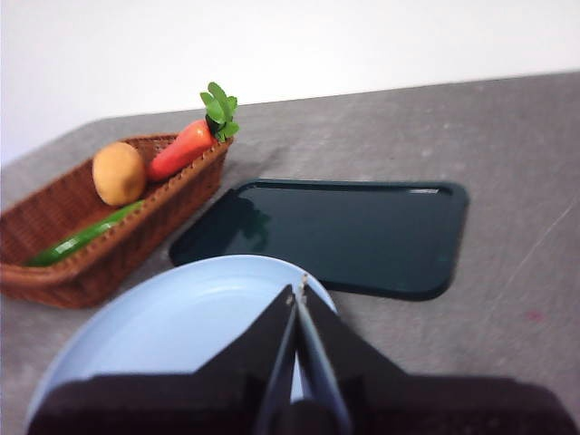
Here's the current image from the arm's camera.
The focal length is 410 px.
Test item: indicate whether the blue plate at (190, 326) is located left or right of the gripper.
left
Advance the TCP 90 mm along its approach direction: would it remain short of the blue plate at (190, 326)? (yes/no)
yes
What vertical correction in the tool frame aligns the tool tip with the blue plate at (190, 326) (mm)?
123 mm down
